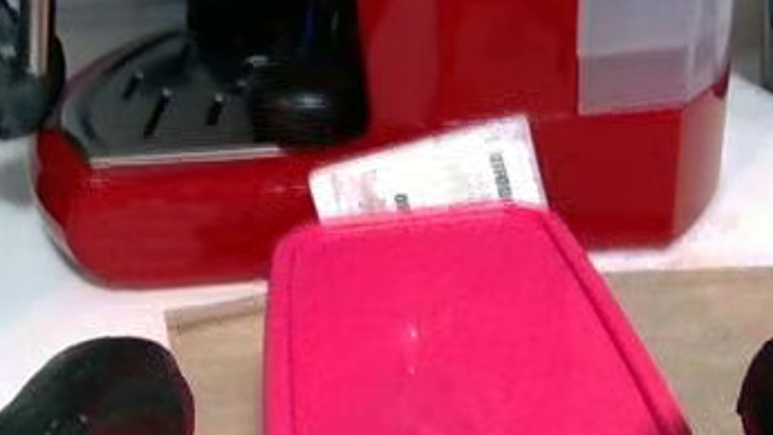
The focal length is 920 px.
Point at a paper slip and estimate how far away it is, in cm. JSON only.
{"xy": [433, 169], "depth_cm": 28.7}
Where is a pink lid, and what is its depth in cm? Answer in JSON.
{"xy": [464, 429], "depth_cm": 13.7}
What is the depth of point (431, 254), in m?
0.18
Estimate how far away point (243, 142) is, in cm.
31.4
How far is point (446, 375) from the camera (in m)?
0.15
